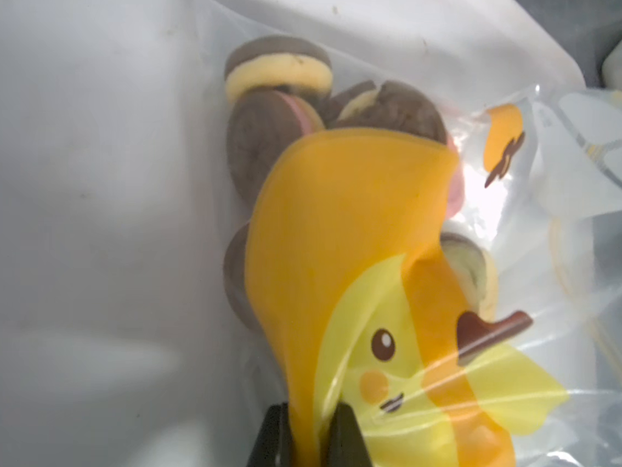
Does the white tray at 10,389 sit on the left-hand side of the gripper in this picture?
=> Yes
